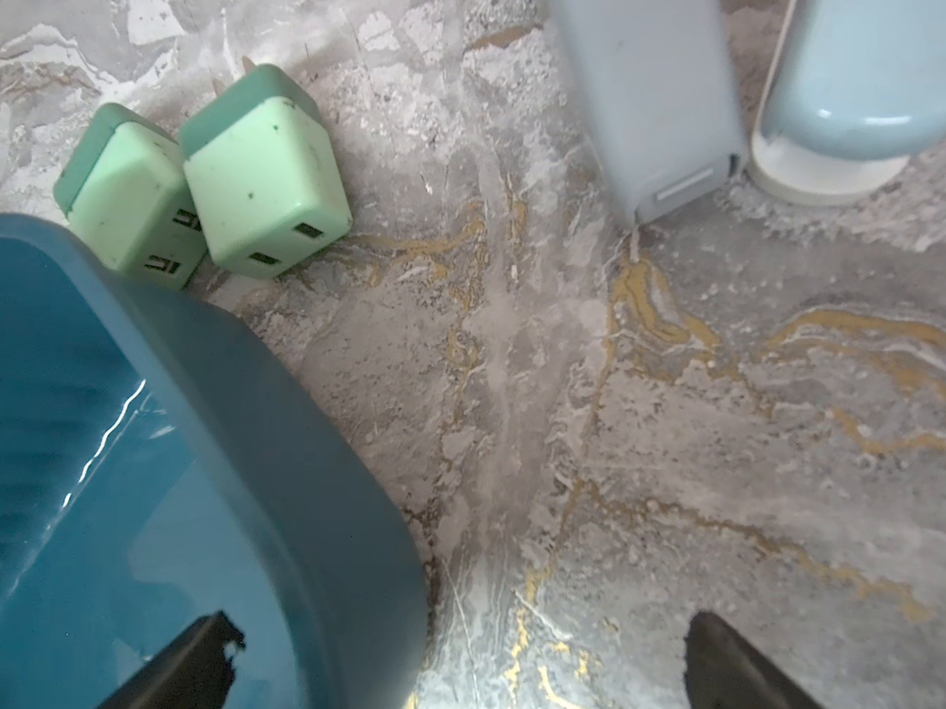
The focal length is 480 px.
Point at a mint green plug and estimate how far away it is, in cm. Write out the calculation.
Pixel: (265, 180)
Edge pixels: (192, 195), (332, 149)
Span in the image = sqrt((332 - 192)**2 + (195 - 149)**2) = 147 px
Real span ~ 4.3 cm
Distance = focal length * real span / span in the image = 480 * 4.3 / 147 = 14.0 cm
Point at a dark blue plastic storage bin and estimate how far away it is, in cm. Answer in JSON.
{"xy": [82, 476], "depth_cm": 19.1}
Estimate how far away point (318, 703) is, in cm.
7.5
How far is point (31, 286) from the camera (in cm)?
12.8
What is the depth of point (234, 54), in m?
0.179
